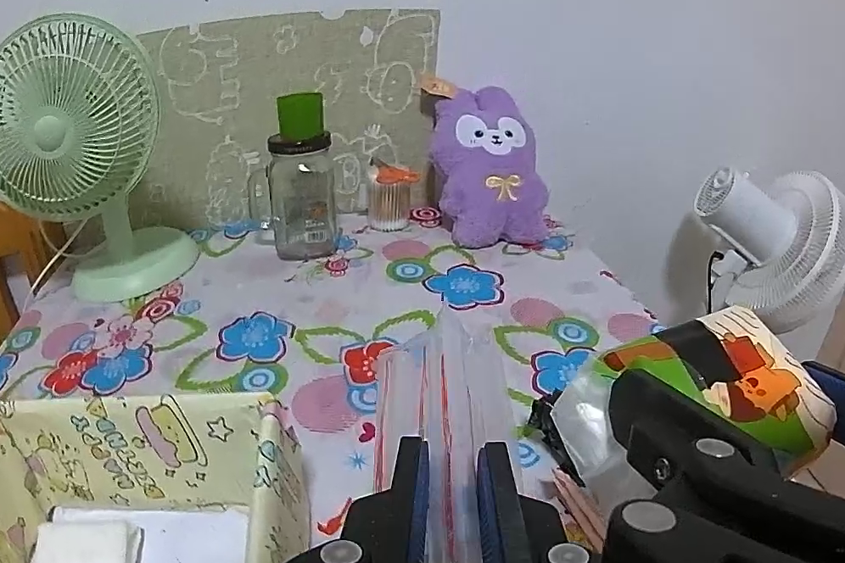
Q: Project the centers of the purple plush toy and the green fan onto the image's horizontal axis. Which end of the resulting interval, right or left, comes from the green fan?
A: Left
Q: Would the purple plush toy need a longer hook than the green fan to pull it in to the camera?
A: Yes
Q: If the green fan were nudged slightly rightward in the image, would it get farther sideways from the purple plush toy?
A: No
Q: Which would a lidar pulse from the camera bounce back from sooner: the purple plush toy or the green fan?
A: The green fan
